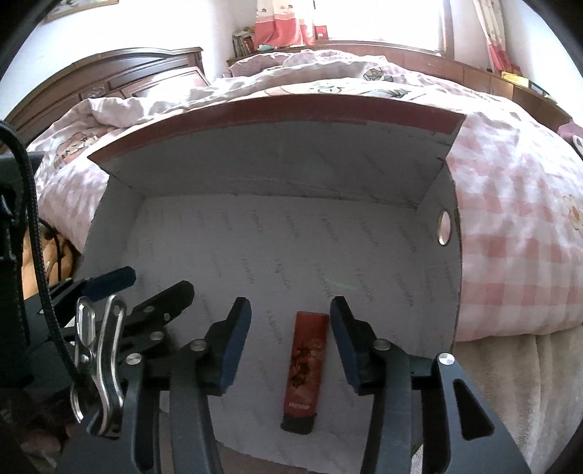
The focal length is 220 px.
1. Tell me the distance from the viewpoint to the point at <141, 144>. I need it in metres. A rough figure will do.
0.12 m
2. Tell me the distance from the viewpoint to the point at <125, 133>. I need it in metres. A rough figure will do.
0.35 m
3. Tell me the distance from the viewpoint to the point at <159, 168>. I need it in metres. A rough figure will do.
0.15 m
